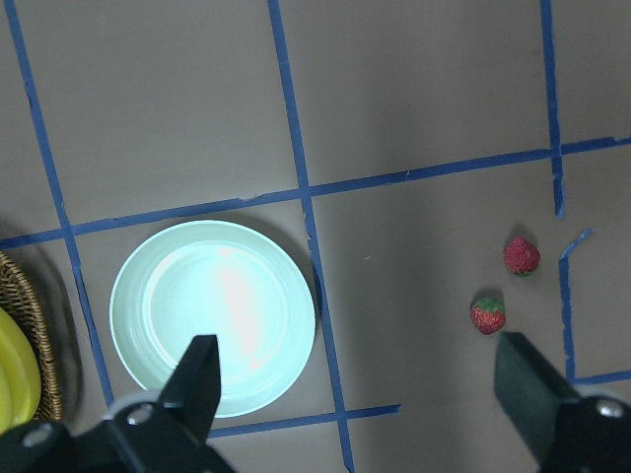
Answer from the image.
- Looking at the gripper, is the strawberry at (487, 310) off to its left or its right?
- right
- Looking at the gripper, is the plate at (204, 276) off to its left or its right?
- left
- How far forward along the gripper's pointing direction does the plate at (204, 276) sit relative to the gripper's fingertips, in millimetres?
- 285 millimetres
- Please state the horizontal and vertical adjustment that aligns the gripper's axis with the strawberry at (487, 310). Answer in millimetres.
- 137 millimetres right and 89 millimetres down
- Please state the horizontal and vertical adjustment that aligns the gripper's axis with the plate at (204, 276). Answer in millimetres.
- 135 millimetres left and 63 millimetres down
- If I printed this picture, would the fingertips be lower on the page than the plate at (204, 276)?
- yes
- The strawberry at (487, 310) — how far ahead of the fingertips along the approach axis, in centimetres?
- 27 centimetres
